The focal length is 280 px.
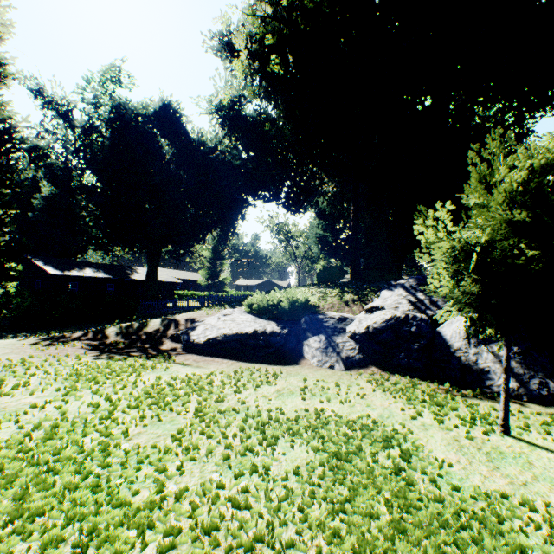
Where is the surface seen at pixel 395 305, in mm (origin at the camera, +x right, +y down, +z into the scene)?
(3999, 952, 9375)

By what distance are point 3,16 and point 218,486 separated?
786 inches

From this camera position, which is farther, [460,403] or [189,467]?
[460,403]

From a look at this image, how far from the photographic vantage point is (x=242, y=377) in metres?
6.78

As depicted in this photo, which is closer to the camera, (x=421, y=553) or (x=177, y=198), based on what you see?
(x=421, y=553)

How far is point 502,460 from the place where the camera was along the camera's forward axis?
3889 mm

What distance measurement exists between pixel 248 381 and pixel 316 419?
88.1 inches

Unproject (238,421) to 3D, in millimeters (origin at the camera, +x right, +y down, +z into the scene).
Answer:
(-637, 2396, 4578)

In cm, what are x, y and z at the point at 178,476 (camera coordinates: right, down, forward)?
(-114, 231, 320)

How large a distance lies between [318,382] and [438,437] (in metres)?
2.86

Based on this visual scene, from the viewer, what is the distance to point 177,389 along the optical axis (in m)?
5.67

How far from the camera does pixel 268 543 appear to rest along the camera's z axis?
7.83 ft

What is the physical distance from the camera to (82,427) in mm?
4156

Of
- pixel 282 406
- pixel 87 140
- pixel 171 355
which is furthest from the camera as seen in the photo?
pixel 87 140

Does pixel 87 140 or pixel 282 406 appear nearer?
pixel 282 406

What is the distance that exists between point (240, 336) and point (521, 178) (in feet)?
24.8

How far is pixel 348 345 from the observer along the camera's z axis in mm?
8656

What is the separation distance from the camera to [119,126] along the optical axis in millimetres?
31375

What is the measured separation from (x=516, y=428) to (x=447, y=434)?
58.4 inches

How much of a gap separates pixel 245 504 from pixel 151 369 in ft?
17.2

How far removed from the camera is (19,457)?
327 centimetres

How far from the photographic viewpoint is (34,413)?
4.36 metres

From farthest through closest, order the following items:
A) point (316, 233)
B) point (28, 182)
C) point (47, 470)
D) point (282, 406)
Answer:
point (28, 182) > point (316, 233) > point (282, 406) > point (47, 470)
